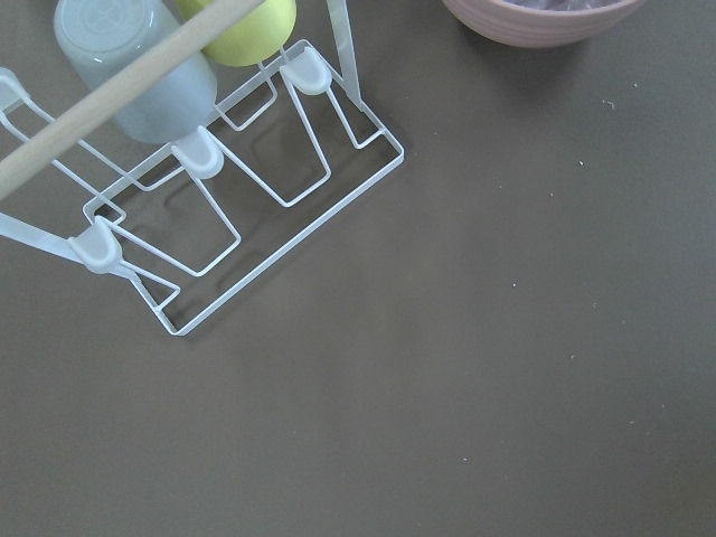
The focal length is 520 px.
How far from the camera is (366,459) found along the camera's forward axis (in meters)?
0.378

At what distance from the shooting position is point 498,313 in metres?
0.391

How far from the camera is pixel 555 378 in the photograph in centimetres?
38.0

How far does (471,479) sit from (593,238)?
0.658ft

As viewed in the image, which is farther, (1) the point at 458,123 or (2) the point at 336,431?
(1) the point at 458,123

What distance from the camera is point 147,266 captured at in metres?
0.414

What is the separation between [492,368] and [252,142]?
261 mm

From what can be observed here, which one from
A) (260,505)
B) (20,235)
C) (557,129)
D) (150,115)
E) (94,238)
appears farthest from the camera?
(557,129)

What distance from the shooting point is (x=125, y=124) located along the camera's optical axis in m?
0.323

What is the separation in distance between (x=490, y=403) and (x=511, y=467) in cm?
4.6

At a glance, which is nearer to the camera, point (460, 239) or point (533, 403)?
point (533, 403)

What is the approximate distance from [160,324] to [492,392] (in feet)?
0.847

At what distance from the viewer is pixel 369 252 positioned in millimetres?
405

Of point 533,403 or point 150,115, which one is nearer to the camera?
point 150,115

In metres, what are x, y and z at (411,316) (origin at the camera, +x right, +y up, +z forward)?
(0.040, -0.034, 0.394)

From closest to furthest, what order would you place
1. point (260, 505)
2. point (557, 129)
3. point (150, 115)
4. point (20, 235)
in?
point (20, 235) → point (150, 115) → point (260, 505) → point (557, 129)

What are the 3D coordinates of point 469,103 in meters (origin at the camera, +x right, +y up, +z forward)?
(0.090, 0.136, 0.421)

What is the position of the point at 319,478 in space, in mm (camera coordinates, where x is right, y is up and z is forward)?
(-28, -150, 378)

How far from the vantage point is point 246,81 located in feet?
1.430

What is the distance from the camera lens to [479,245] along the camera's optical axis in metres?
0.400

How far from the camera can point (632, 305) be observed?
1.264 ft

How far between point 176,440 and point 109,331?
3.95 inches

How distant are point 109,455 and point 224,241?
0.602 ft
